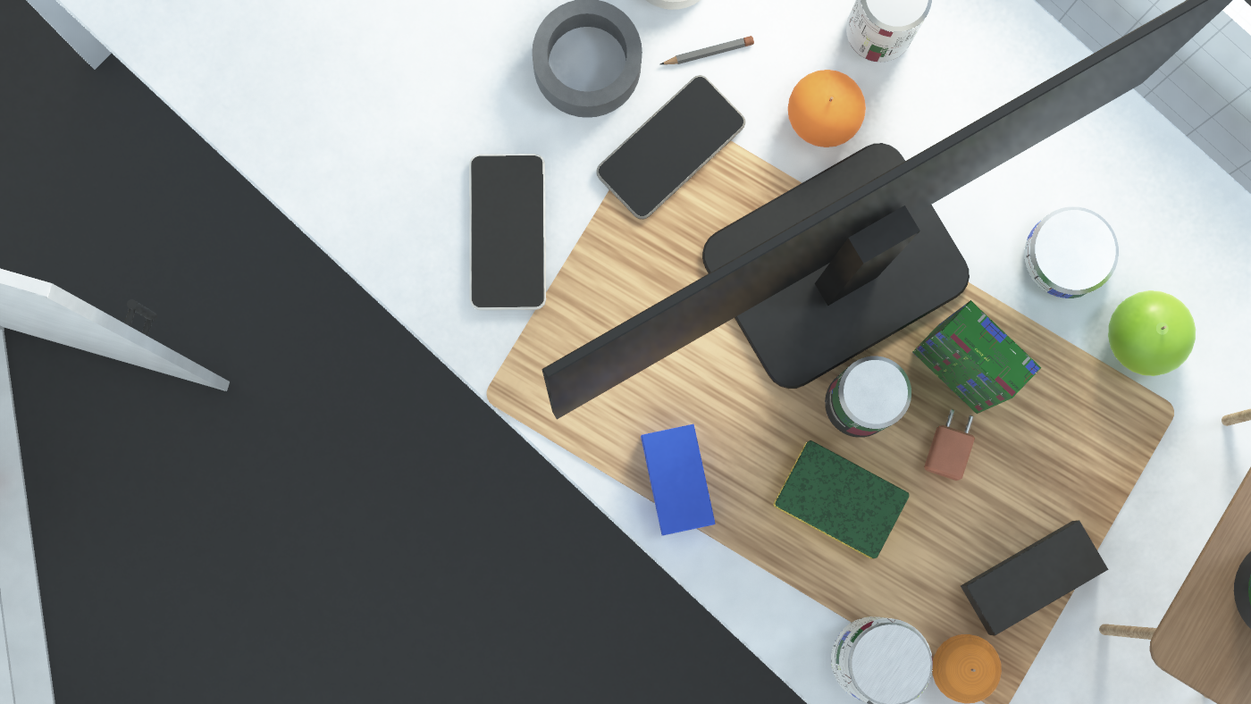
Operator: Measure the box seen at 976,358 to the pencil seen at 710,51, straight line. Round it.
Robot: approx. 0.4 m
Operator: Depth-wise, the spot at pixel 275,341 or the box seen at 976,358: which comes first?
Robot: the box seen at 976,358
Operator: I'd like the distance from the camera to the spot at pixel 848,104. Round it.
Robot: approx. 2.0 m
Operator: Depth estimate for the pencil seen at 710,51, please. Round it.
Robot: approx. 2.0 m
